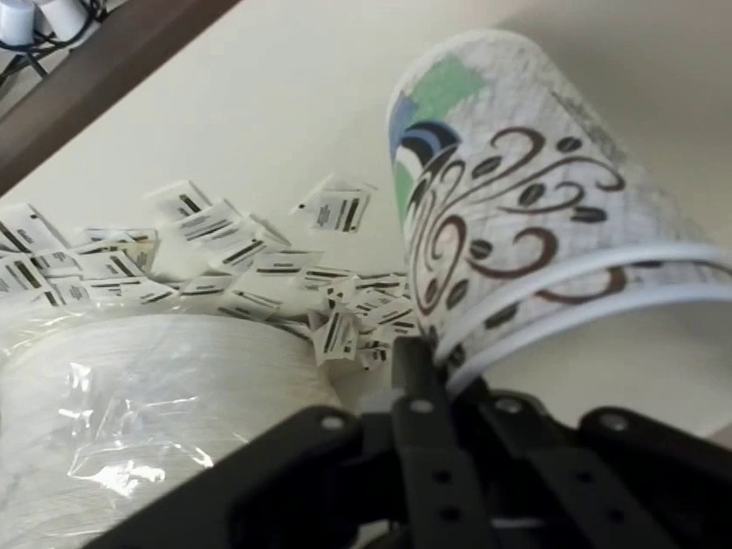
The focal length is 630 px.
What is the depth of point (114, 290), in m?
0.359
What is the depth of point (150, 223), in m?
0.313
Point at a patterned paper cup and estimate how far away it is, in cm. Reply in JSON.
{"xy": [588, 307], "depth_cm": 12.7}
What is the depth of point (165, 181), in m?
0.289
